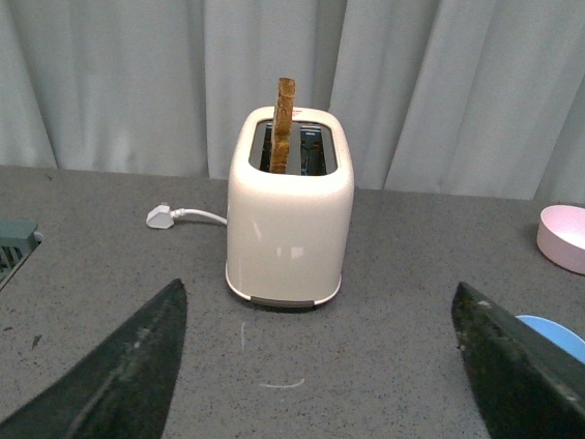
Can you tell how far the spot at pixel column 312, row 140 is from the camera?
Roughly 20.4 in.
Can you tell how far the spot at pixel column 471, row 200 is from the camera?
Roughly 28.5 in.
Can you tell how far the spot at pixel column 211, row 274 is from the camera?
Roughly 20.1 in.
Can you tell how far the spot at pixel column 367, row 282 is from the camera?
Roughly 20.6 in.
